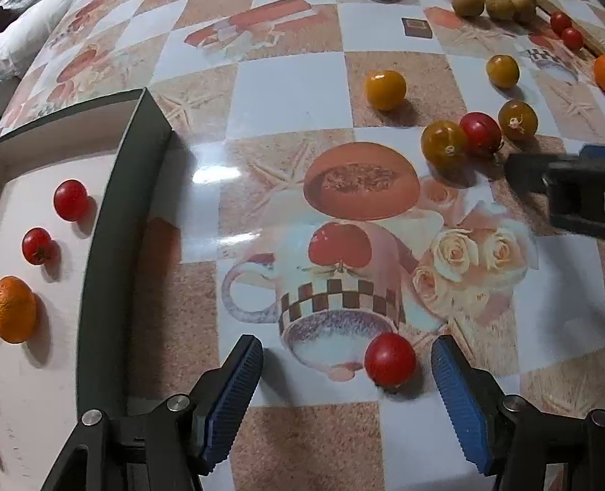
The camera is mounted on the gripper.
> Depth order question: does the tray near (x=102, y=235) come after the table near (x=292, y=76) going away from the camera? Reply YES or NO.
NO
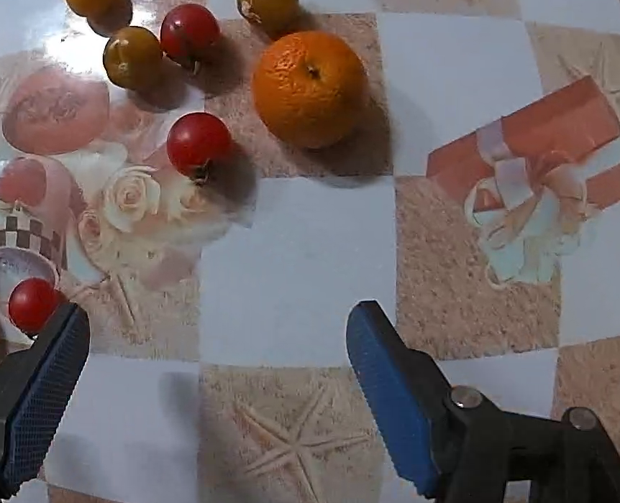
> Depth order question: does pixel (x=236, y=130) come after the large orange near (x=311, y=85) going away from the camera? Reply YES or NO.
YES
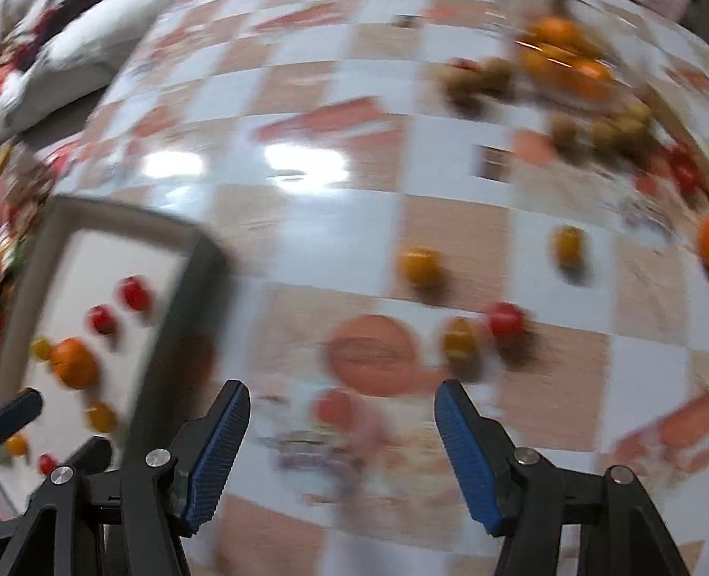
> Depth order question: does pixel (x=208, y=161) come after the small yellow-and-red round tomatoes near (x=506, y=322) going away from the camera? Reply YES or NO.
YES
